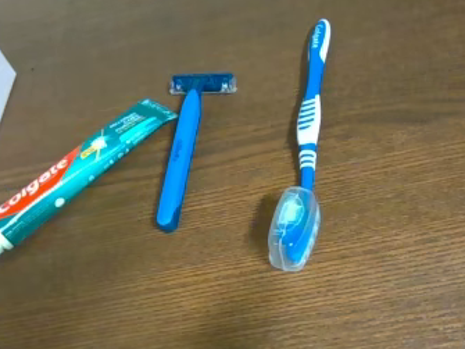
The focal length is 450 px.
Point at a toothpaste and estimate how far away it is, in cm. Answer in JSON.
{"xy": [21, 214], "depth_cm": 24.3}
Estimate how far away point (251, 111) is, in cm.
28.0
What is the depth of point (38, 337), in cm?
22.1
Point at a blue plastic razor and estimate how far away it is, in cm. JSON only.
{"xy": [190, 85], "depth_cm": 29.5}
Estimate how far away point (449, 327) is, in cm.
19.0
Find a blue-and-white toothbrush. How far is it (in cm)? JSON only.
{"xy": [292, 228], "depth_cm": 20.7}
